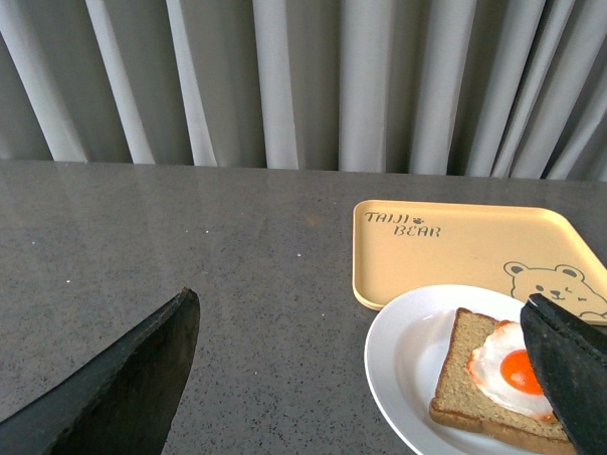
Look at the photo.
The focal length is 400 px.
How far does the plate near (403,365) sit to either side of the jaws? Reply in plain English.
Just about 66mm right.
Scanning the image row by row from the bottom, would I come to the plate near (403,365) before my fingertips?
Yes.
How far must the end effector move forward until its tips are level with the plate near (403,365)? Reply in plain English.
169mm ahead.
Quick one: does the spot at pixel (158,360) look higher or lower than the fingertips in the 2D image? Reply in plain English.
In the 2D image, the spot at pixel (158,360) appears lower than the fingertips.
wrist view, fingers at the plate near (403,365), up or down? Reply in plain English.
It has to go down to point at the plate near (403,365).
